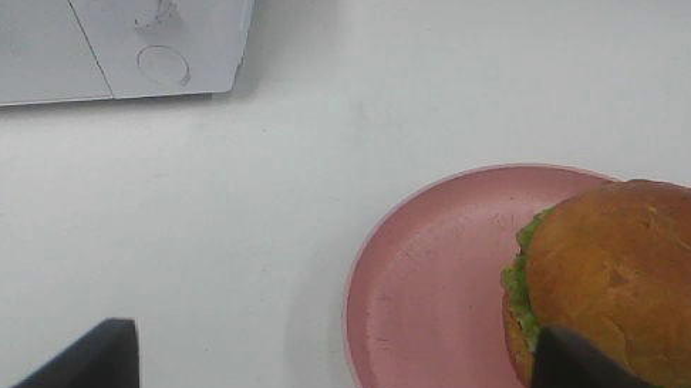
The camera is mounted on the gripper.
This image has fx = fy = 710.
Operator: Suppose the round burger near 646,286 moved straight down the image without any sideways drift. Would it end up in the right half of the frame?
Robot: yes
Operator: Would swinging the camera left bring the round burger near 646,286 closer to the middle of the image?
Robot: no
